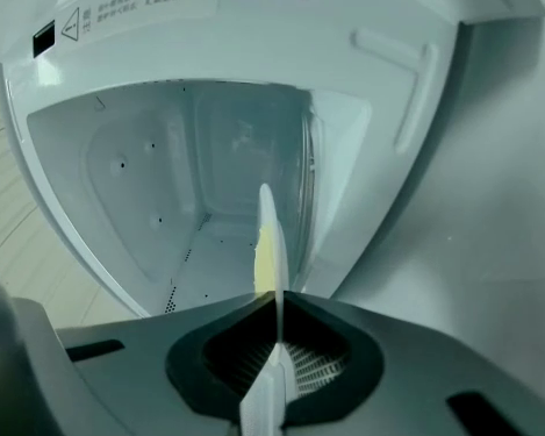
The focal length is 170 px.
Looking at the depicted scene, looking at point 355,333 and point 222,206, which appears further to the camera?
point 222,206

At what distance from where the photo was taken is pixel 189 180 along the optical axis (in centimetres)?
31.8

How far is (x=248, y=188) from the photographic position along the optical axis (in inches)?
14.59

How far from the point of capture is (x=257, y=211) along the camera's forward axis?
1.329 ft

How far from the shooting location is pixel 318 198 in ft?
0.360

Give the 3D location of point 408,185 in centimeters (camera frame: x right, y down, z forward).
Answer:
(7.5, -1.7, 8.0)

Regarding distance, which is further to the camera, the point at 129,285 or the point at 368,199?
the point at 129,285

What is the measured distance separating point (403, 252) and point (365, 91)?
0.085 meters

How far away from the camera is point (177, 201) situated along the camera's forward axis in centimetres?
29.5

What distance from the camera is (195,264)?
0.304 metres

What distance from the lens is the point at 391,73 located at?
38mm

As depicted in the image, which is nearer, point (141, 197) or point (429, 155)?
point (429, 155)

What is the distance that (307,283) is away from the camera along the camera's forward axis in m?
0.122

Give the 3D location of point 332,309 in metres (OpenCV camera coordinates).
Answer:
(0.030, 0.047, 0.082)

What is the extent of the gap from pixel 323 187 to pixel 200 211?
0.329 meters

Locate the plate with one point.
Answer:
[266,244]

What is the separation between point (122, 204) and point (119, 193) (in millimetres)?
12

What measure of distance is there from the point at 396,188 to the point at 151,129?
0.887 feet
